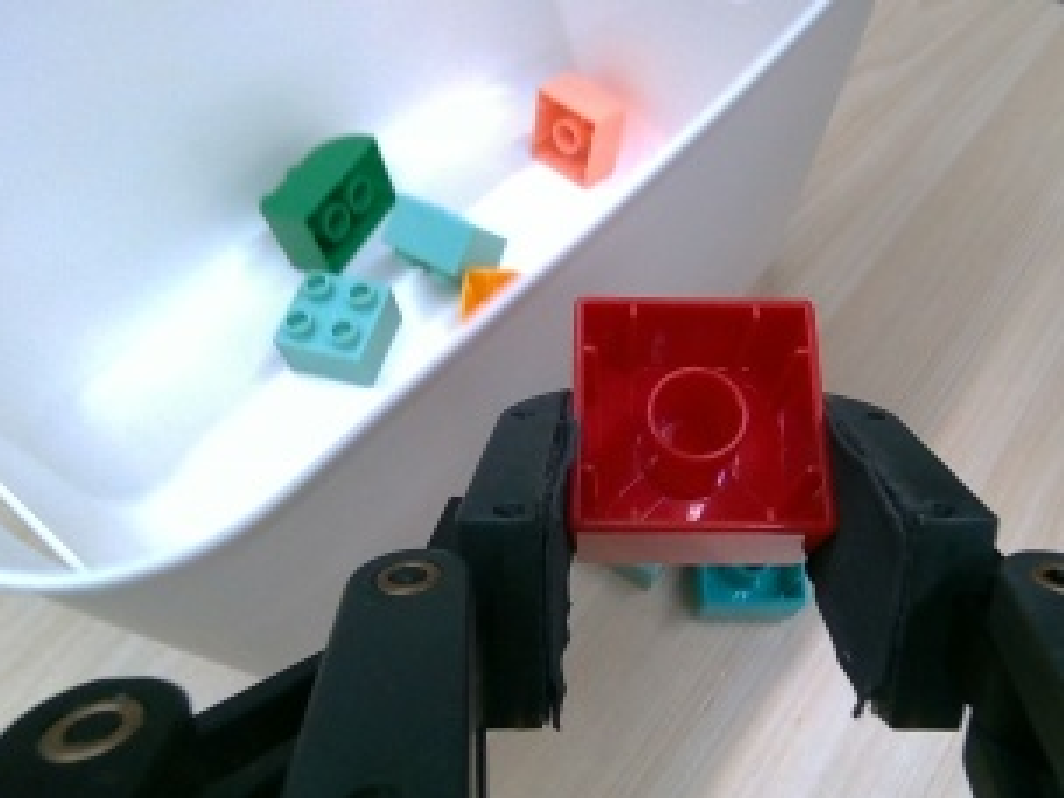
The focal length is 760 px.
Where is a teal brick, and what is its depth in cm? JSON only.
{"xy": [344, 320], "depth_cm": 25.6}
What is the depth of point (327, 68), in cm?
28.0
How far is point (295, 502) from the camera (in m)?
0.104
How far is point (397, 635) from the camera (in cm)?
6.3
